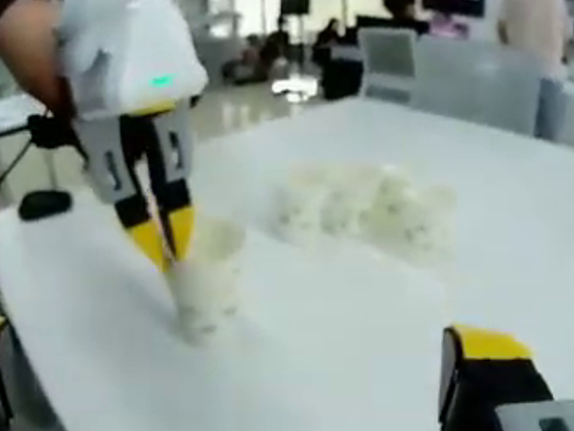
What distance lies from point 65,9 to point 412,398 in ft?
1.166

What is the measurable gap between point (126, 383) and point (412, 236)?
34.3cm

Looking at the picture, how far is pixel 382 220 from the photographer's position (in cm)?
48.3

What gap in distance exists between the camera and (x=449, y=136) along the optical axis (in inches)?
35.96

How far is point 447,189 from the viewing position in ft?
1.427

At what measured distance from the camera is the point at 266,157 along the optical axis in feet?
2.477

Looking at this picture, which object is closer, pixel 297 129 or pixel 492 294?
pixel 492 294

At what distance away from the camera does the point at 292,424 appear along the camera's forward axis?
0.837 feet

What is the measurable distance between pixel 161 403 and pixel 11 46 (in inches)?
11.51

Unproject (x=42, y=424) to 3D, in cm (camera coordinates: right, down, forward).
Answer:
(-18.7, 18.3, 22.1)

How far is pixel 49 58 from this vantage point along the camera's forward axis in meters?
0.182

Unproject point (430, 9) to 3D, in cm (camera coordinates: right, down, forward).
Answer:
(126.3, -162.9, 257.7)

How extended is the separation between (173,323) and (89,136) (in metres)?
0.211

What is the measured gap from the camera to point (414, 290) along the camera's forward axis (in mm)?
398

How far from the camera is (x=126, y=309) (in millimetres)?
355

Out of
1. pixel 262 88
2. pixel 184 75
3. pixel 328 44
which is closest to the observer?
pixel 184 75

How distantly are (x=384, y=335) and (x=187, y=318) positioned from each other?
0.185 meters

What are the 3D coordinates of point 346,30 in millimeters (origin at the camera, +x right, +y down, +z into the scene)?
(935, -2595, 4810)

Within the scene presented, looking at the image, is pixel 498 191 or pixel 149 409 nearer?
pixel 149 409

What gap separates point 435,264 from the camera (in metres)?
0.441

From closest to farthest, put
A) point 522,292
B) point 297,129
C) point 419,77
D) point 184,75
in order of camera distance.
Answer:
1. point 184,75
2. point 522,292
3. point 297,129
4. point 419,77

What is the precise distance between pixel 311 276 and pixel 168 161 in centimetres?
23.3
